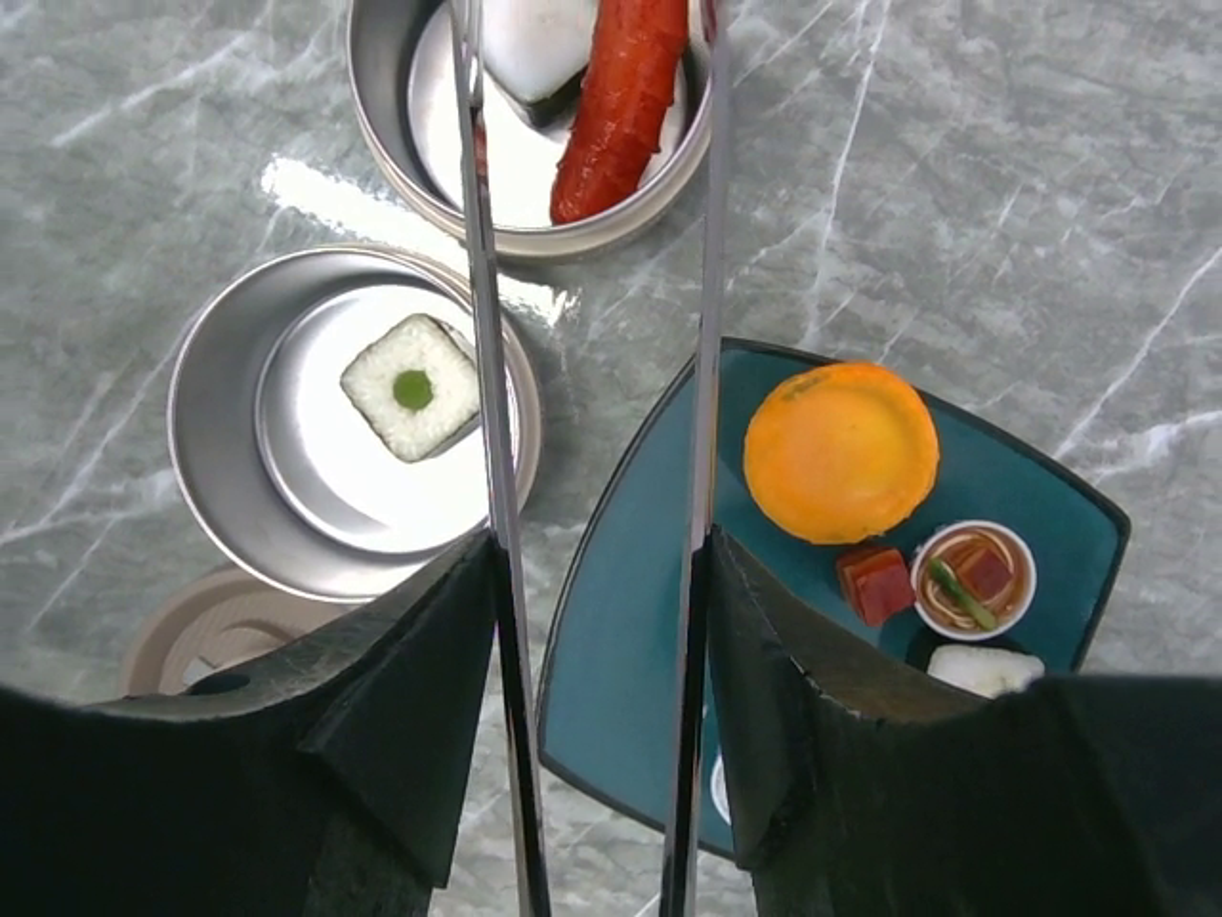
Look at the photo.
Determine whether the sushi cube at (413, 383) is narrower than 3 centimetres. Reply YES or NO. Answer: NO
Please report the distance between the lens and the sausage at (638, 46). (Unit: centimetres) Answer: 22.1 centimetres
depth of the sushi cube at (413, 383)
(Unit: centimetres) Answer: 25.3 centimetres
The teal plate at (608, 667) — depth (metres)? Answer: 0.274 metres
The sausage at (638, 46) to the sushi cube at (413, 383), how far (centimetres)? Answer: 12.7 centimetres
